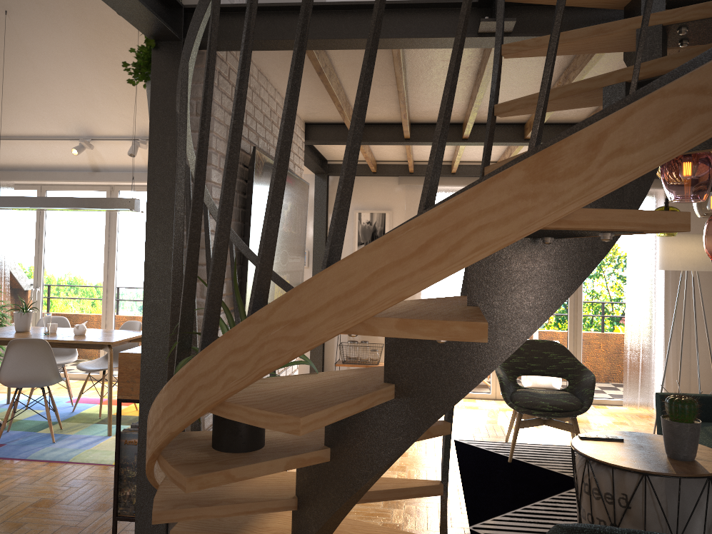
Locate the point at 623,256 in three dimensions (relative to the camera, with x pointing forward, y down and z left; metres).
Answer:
(6.69, -0.11, -2.82)

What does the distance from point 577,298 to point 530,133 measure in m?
2.87

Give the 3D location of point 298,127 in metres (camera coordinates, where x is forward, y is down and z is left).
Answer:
(4.53, -1.01, 0.41)

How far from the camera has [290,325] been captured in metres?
1.37

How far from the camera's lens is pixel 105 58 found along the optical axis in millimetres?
5865

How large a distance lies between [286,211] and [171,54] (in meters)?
1.36

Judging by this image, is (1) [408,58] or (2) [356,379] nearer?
(2) [356,379]

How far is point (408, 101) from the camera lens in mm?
3959

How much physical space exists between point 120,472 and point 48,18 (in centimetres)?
434

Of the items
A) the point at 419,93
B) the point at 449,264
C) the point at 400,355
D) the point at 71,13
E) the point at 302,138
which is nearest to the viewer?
the point at 449,264

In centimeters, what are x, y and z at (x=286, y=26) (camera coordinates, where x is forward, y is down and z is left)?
(261, -101, 29)

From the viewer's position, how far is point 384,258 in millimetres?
1277

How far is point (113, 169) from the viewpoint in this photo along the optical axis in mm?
7001

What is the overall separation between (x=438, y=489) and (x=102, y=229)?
6.09 metres

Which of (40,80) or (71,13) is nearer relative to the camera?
(71,13)

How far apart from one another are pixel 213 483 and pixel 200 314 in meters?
1.12

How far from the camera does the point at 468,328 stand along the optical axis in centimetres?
126

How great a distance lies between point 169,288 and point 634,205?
1.78 metres

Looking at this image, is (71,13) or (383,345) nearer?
(71,13)

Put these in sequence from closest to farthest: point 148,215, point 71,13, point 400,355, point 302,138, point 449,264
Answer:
point 449,264
point 400,355
point 148,215
point 302,138
point 71,13

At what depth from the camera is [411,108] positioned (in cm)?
426

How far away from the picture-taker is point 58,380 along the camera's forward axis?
4.88 metres

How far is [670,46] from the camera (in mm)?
2121
